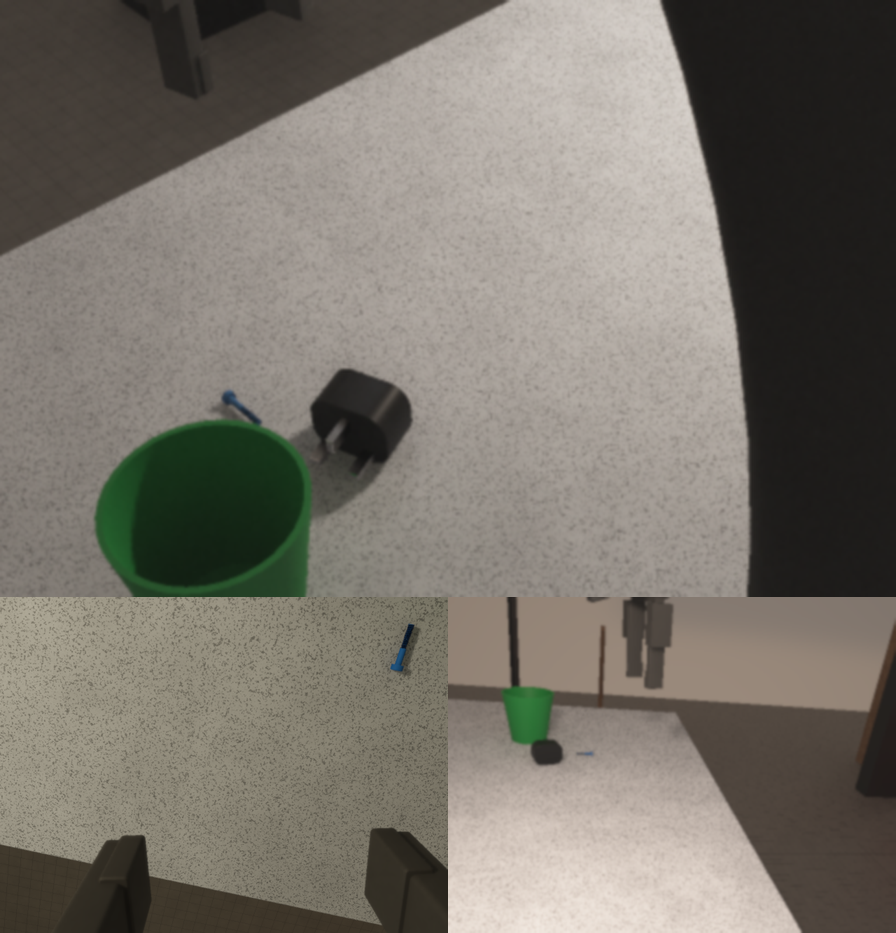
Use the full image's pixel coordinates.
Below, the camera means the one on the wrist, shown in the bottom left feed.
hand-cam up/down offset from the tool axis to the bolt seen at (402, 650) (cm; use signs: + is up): +6.5
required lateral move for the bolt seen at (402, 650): right
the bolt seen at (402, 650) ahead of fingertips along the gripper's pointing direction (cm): 14.1
